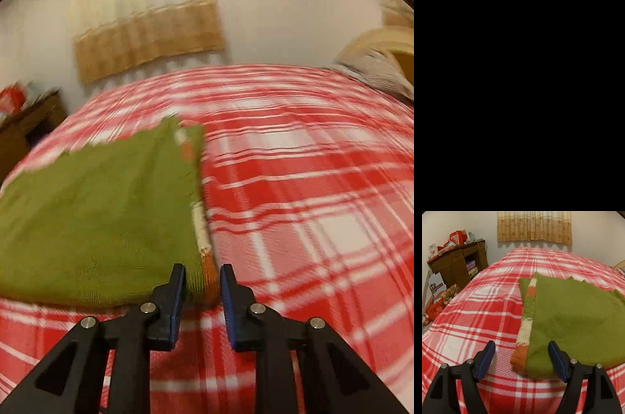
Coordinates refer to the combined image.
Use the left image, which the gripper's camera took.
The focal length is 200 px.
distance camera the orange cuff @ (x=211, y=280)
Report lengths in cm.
11.2
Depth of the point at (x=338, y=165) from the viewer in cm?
20.6
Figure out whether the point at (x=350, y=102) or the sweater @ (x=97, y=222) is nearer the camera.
sweater @ (x=97, y=222)
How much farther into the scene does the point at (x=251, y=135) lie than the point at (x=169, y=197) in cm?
10.7
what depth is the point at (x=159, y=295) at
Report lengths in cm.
8.1
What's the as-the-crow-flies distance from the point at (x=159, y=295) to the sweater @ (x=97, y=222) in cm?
10.6
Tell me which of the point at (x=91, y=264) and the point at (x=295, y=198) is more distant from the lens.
point at (x=295, y=198)
